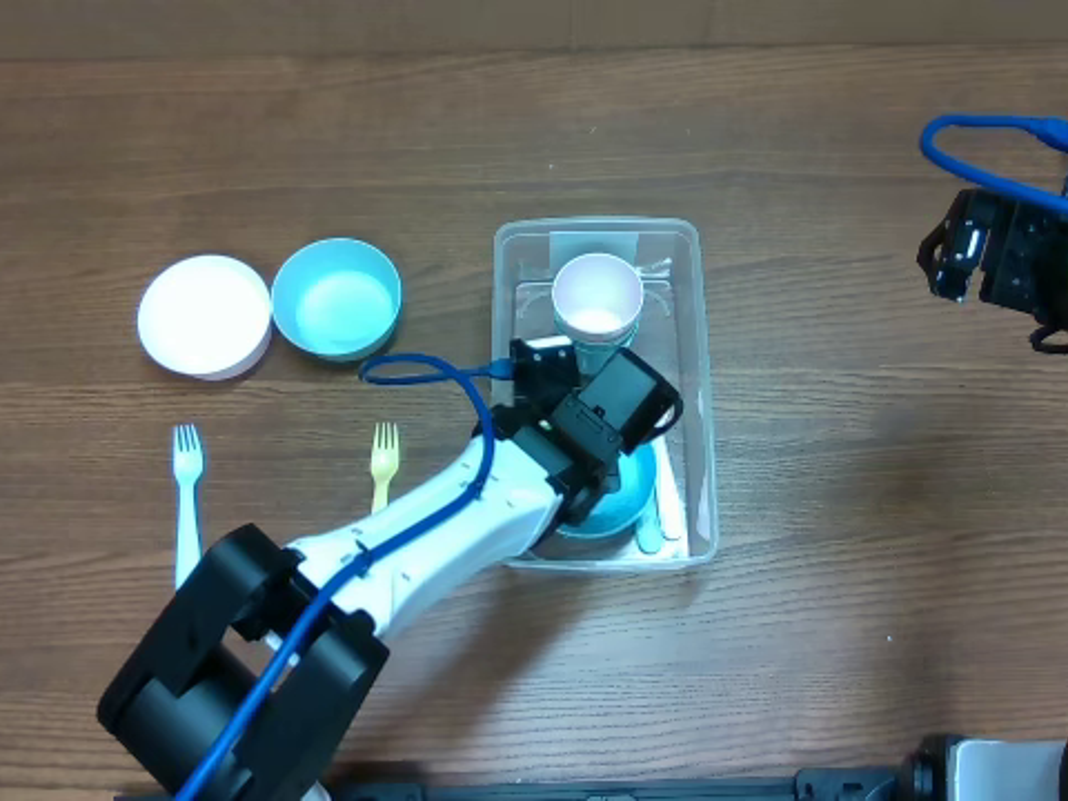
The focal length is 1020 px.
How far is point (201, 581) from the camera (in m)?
0.447
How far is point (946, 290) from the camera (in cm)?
63.1
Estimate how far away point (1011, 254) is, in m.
0.607
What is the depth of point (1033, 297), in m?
0.613
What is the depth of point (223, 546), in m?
0.448
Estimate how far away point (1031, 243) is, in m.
0.608
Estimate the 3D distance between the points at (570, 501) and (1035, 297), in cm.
30.7
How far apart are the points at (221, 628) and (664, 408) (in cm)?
35.2
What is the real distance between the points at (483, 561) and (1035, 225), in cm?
38.3
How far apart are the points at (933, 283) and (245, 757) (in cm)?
47.3
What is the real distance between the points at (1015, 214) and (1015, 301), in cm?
5.2
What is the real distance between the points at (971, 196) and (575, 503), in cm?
30.6
